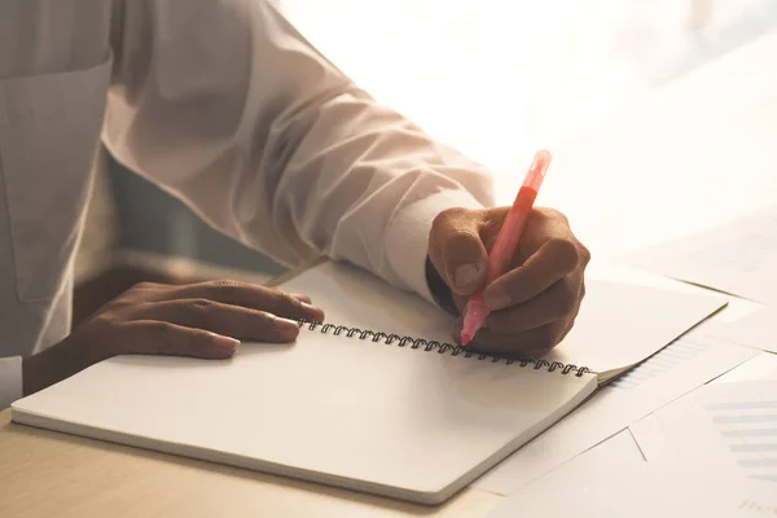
A gripper closing on the pink pen at pixel x=505, y=242 needs an opening of about 1.2 cm.
The longest visible dimension of the pink pen at pixel x=505, y=242 is 13.4 cm.
